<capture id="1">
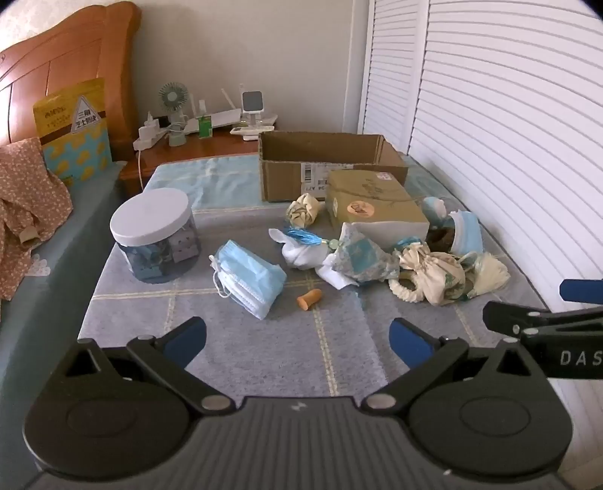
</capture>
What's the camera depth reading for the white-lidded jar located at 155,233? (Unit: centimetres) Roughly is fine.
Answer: ~26 centimetres
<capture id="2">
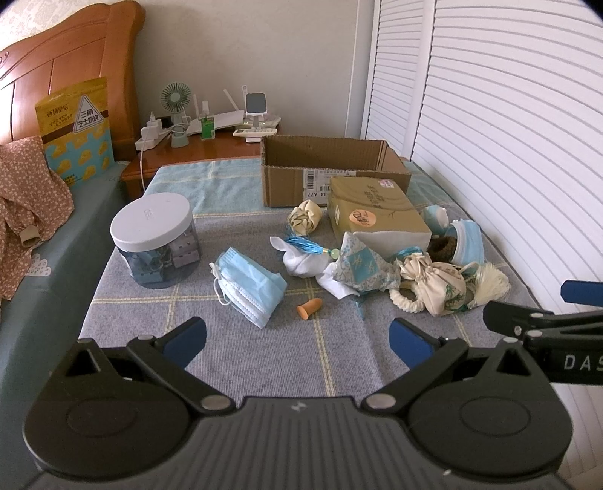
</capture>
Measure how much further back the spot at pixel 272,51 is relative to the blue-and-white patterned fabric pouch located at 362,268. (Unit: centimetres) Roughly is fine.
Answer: ~56 centimetres
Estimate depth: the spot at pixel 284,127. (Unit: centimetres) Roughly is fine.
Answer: ~104 centimetres
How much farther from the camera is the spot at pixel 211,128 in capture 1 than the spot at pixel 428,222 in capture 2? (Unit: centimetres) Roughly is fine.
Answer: 47 centimetres
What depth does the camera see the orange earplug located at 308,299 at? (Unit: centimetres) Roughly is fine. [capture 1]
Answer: ~27 centimetres
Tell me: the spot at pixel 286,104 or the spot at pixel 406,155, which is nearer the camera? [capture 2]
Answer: the spot at pixel 406,155
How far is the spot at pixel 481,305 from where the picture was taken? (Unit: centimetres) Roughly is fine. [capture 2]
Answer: ~28 centimetres
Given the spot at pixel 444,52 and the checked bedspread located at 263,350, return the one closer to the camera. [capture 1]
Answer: the checked bedspread located at 263,350
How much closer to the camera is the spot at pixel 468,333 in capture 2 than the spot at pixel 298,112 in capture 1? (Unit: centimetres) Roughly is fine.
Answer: 76 centimetres
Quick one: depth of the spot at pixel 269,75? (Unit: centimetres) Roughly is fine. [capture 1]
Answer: ~90 centimetres
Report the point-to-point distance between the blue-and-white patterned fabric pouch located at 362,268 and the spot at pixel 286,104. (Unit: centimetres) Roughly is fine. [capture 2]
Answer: ~93 centimetres
